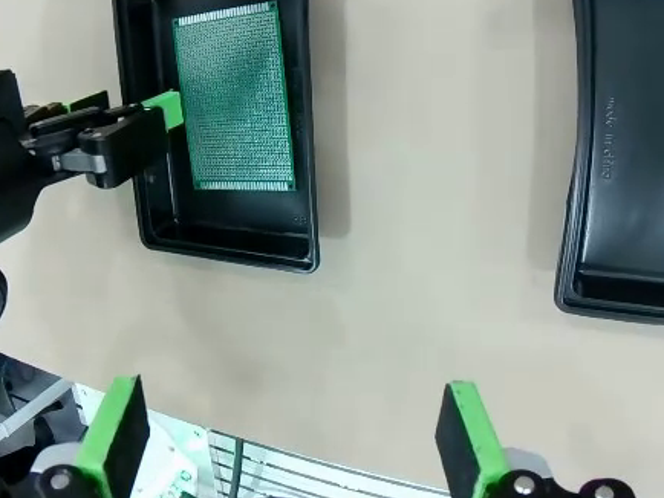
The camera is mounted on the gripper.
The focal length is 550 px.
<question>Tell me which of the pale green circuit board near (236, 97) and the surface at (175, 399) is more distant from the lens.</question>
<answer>That would be the surface at (175, 399).</answer>
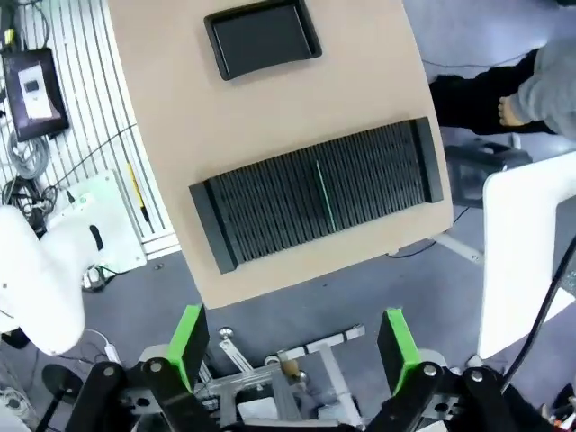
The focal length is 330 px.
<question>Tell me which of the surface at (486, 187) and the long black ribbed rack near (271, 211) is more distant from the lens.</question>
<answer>That would be the surface at (486, 187).</answer>
